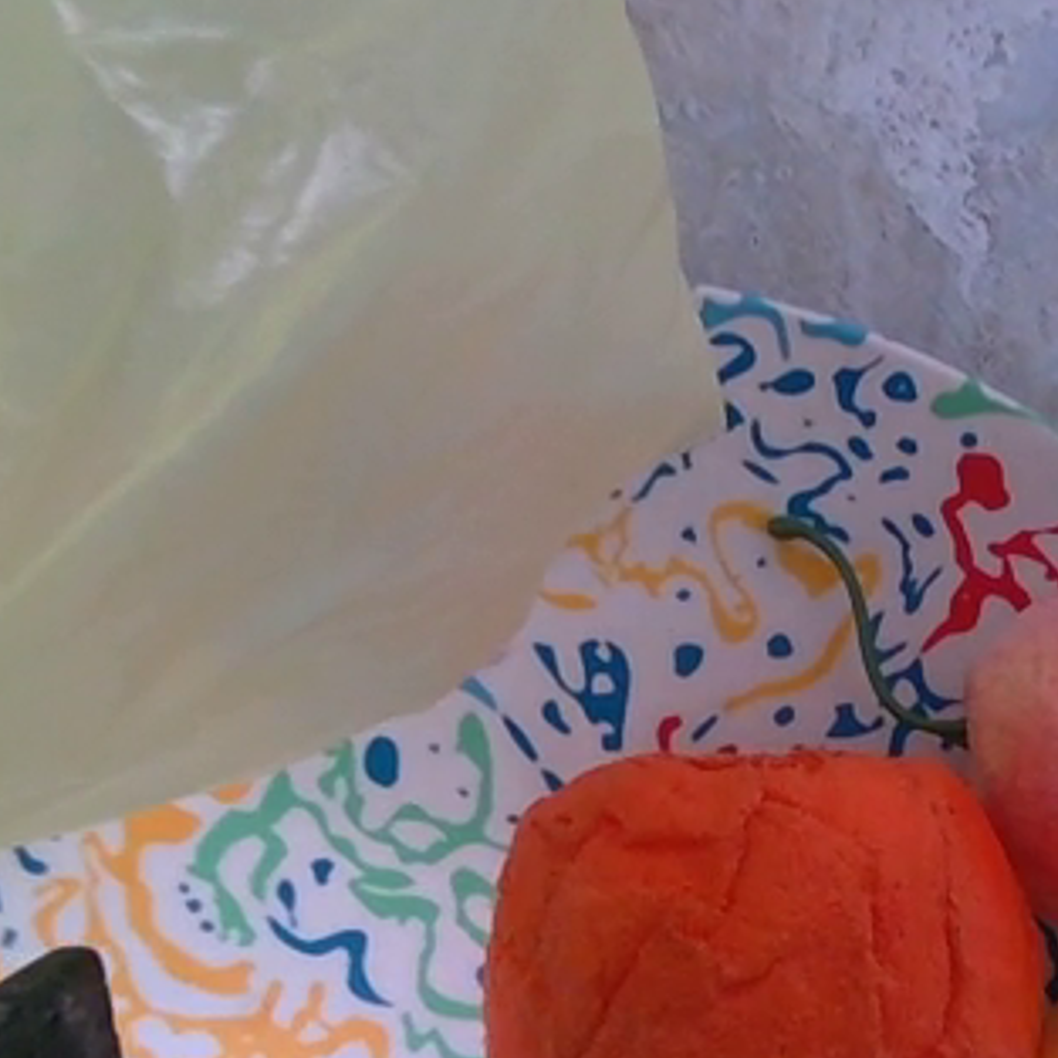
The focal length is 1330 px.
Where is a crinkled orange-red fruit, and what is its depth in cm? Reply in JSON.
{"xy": [755, 1022], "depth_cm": 11.5}
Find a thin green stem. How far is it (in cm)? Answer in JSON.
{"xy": [867, 633], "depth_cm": 17.0}
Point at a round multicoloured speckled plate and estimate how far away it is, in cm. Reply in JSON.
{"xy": [589, 640], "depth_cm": 17.2}
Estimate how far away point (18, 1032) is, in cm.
8.1
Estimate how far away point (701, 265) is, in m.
0.182
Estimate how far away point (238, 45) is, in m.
0.176
